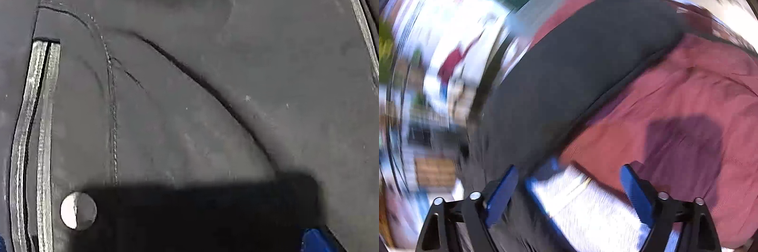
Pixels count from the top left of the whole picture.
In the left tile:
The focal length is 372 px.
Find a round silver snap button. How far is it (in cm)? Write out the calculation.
Pixel: (77, 211)
Edge pixels: (78, 192), (78, 230)
Apparent size = 230 - 192 = 38 px
Physical size: about 1.5 cm
Depth = focal length * physical size / apparent size = 372 * 1.5 / 38 = 14.7 cm
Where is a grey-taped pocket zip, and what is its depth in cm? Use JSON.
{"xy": [35, 152], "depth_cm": 15.5}
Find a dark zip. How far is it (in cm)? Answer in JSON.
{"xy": [355, 1], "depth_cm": 14.8}
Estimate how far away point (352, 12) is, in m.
0.147
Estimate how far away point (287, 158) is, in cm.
13.9
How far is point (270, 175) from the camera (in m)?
0.138
